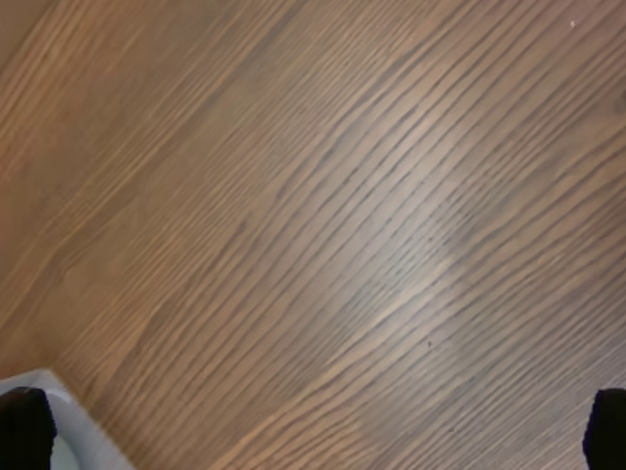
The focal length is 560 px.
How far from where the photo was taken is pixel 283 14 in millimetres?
405

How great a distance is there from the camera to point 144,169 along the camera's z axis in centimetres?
44.9

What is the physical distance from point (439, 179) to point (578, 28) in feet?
0.417

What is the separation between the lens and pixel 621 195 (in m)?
0.348

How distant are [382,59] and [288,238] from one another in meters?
0.143

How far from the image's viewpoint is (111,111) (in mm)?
454

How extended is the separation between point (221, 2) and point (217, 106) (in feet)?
0.257

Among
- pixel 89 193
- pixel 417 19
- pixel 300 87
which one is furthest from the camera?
pixel 89 193

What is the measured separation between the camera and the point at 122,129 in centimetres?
45.2

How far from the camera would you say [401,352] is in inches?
15.64

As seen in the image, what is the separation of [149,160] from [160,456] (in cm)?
24.1

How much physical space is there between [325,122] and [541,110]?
0.145m

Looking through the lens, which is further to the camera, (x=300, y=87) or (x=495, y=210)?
(x=300, y=87)

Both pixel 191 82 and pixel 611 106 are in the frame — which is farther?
pixel 191 82

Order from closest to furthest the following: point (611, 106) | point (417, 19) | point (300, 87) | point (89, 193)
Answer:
1. point (611, 106)
2. point (417, 19)
3. point (300, 87)
4. point (89, 193)

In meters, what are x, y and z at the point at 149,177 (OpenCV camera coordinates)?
(-0.130, -0.046, 0.447)

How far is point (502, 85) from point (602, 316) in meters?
0.161

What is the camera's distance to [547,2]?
13.87 inches

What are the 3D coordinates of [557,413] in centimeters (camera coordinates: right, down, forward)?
(15.9, 11.6, 37.0)

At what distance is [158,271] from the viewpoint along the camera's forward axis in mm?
451

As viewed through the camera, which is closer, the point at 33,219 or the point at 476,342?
the point at 476,342

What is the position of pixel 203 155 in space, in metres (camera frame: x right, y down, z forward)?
(-0.084, -0.062, 0.432)

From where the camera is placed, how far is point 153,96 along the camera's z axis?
0.442m
